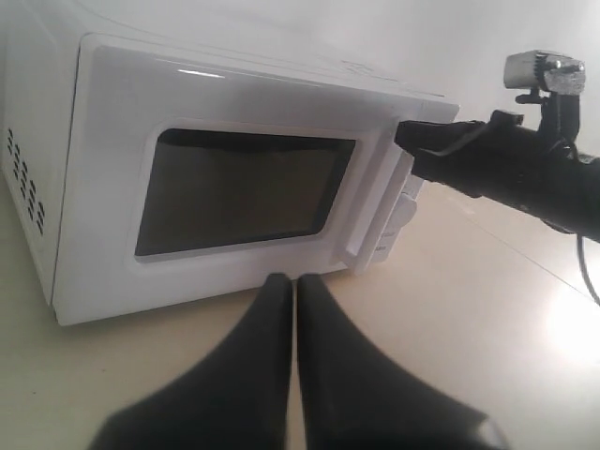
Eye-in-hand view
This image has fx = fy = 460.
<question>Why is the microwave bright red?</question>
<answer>The microwave isn't red; it's white with a dark window.</answer>
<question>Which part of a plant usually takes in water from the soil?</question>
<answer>The roots usually take in water from the soil.</answer>
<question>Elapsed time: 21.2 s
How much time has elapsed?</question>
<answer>21.2 seconds have elapsed.</answer>
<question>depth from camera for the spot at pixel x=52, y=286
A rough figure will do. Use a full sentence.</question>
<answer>The spot at pixel x=52, y=286 appears at a camera distance of 16 inches.</answer>
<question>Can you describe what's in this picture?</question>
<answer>A white microwave sits on a pale surface, with a black robot arm reaching towards its right side and dark gripper fingers in the foreground.</answer>
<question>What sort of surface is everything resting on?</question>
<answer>A plain, pale, smooth surface</answer>
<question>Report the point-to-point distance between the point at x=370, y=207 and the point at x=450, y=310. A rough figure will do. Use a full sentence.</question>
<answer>The point at x=450, y=310 lies at a distance from the point at x=370, y=207 of about 8 inches.</answer>
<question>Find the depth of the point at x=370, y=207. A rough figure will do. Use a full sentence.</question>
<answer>Measured from the camera, the point at x=370, y=207 is 21 inches away.</answer>
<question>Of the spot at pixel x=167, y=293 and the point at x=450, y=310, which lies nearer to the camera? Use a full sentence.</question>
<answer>Of the two, the spot at pixel x=167, y=293 and the point at x=450, y=310, the one nearest the camera is the spot at pixel x=167, y=293.</answer>
